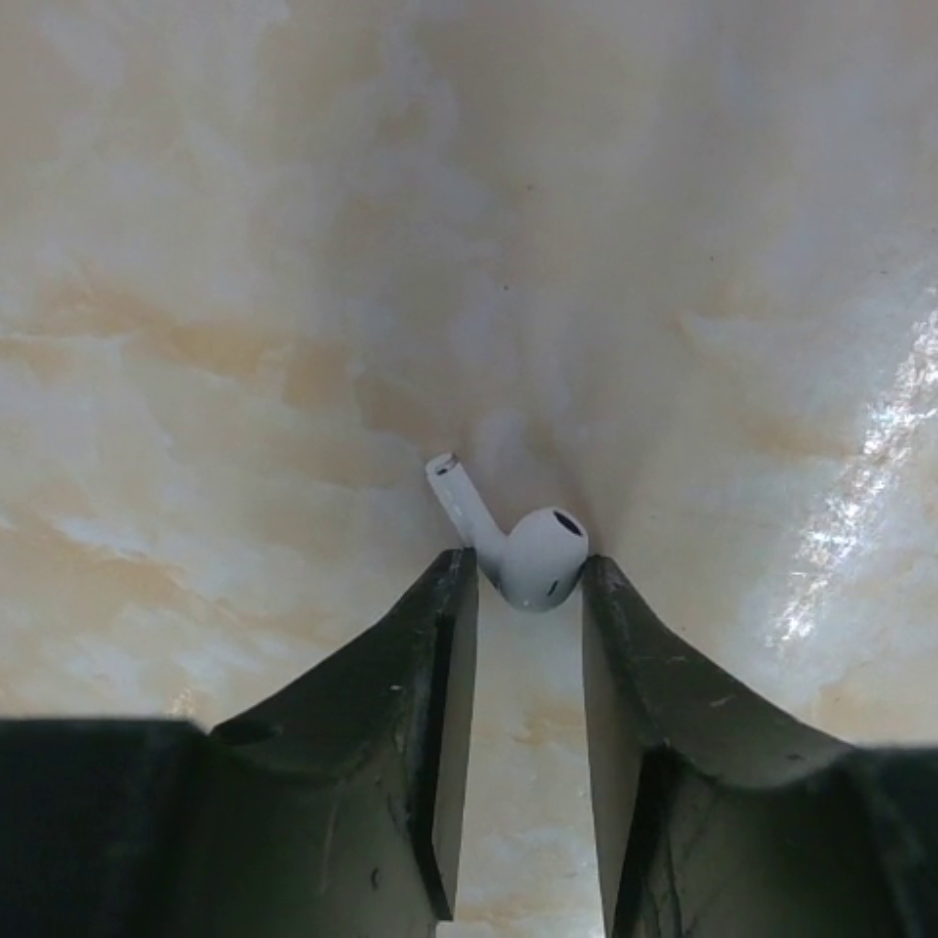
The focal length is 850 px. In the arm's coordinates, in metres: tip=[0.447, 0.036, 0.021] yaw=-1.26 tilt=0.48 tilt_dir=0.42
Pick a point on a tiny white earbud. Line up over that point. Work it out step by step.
Tiny white earbud: at (530, 561)
Spot straight below the gripper: (523, 578)
Offset right in the picture ≈ 0.001 m
Offset up in the picture ≈ 0.004 m
Picture right, in the arm's axes = (cos(yaw), sin(yaw)) = (cos(-1.26), sin(-1.26)) = (0.306, -0.952)
Picture up, in the arm's axes = (-sin(yaw), cos(yaw)) = (0.952, 0.306)
Move = offset right × picture right + offset up × picture up = 0.001 × (0.306, -0.952) + 0.004 × (0.952, 0.306) = (0.004, 0.000) m
Target = tip + move = (0.447, 0.036) + (0.004, 0.000) = (0.451, 0.036) m
Length of the move = √(0.004² + 0.000²) = 0.004 m
Already lined up (within 0.02 m)? 0.004 < 0.02, so yes
